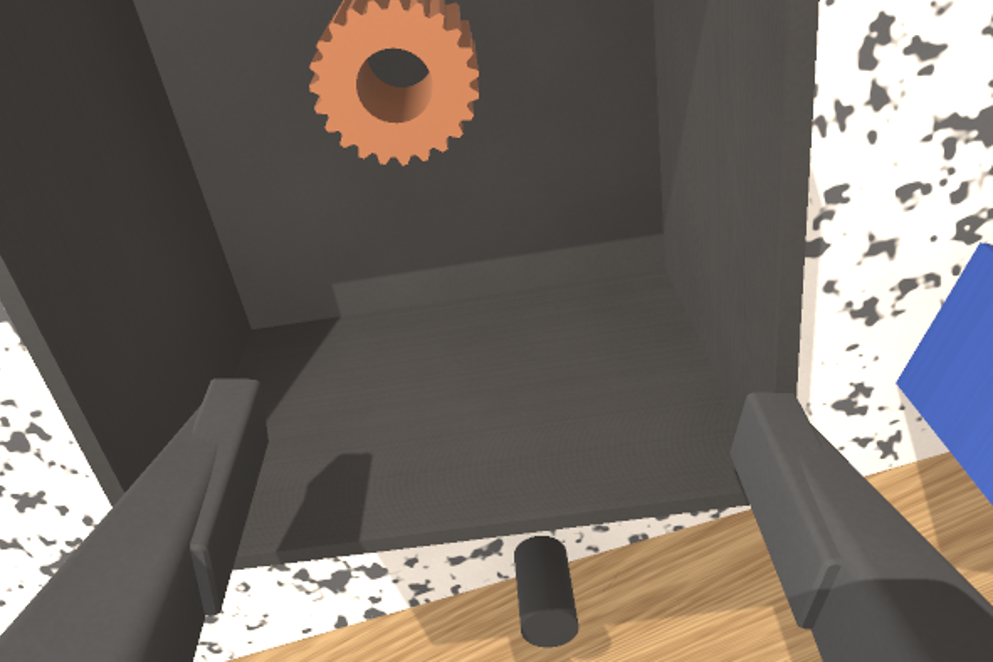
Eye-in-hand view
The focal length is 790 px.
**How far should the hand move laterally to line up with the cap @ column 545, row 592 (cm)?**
1.9 centimetres to the right

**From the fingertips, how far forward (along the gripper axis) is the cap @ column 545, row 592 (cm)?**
5.2 centimetres

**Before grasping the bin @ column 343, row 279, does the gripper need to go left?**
yes

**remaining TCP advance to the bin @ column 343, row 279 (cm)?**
7.4 centimetres

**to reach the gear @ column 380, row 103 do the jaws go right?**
no

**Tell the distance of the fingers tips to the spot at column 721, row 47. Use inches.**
2.7 inches

